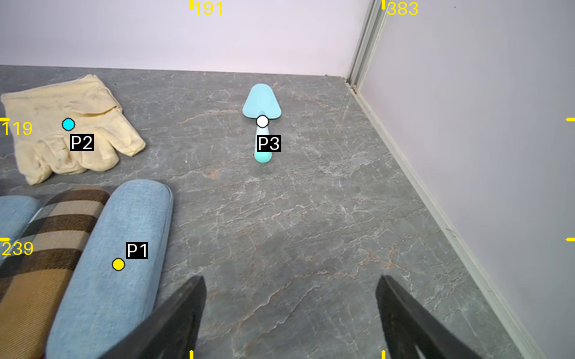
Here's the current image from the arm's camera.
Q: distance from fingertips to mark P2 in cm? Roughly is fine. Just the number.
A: 44
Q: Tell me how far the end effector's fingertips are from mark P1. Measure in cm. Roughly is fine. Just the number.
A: 18
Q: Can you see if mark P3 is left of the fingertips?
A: yes
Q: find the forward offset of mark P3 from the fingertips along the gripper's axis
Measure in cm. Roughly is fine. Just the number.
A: 31
